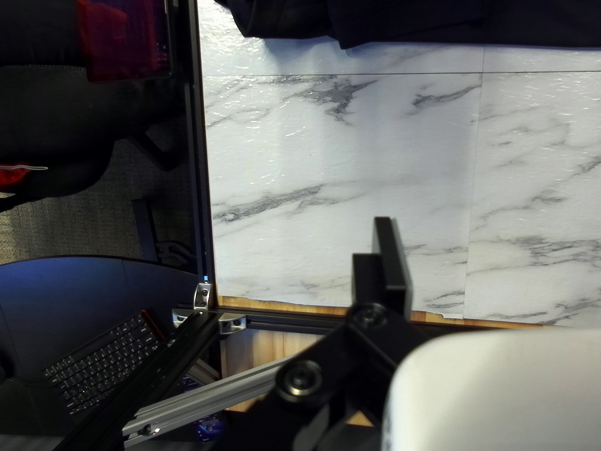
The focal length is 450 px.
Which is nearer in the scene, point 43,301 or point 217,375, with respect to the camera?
point 217,375

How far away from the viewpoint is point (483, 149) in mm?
469

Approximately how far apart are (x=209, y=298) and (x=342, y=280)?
0.174 metres

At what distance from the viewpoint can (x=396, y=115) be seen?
48.2 cm

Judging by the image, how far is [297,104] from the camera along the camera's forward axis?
50.3cm

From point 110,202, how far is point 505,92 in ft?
4.679

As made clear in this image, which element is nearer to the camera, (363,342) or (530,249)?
(363,342)

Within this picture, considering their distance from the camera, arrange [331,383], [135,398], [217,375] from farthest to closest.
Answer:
[217,375]
[135,398]
[331,383]

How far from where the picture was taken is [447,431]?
0.064 meters

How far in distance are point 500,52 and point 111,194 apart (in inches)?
55.82

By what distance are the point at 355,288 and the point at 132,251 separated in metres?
1.612

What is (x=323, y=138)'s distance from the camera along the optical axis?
506mm

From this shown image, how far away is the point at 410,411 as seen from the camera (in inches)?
2.70

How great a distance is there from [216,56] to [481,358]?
50.0cm

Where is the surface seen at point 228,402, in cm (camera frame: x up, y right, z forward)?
(-16.9, -6.8, 43.5)

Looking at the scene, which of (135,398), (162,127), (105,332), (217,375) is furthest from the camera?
(162,127)

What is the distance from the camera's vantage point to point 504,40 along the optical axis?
0.433 meters

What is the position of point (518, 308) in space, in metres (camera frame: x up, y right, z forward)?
(-0.095, 0.250, 0.502)

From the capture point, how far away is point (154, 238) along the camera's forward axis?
1550 mm

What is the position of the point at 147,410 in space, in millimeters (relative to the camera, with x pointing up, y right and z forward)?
(-162, -133, 406)

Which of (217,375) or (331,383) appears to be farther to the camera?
(217,375)

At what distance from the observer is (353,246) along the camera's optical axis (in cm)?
53.0
